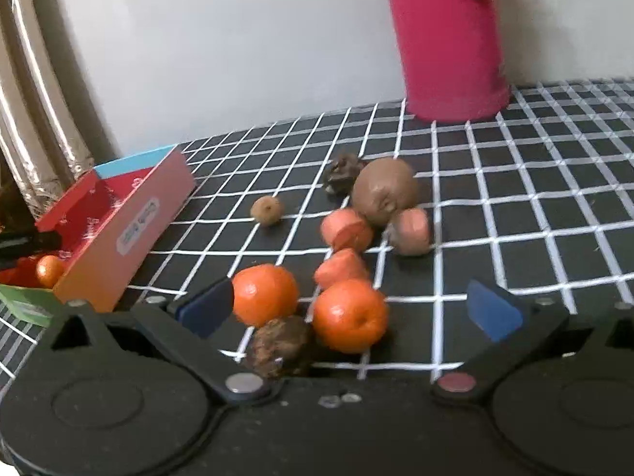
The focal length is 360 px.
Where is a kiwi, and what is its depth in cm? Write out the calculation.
Pixel: (385, 187)
Endpoints: (354, 209), (413, 170)
Size in pixels = sqrt((413 - 354)**2 + (209 - 170)**2) = 71 px
True size ~ 5.0 cm
Depth = focal length * true size / size in pixels = 360 * 5.0 / 71 = 25.4 cm
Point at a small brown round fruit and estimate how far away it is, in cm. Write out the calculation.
Pixel: (267, 211)
Endpoints: (256, 221), (278, 200)
Size in pixels = sqrt((278 - 256)**2 + (221 - 200)**2) = 30 px
True size ~ 2.6 cm
Depth = focal length * true size / size in pixels = 360 * 2.6 / 30 = 31.2 cm
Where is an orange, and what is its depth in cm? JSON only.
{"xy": [350, 312], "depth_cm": 16.9}
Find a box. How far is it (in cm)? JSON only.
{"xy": [138, 190], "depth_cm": 30.6}
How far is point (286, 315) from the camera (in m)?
0.203
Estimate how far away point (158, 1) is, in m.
0.486
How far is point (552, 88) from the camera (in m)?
0.426
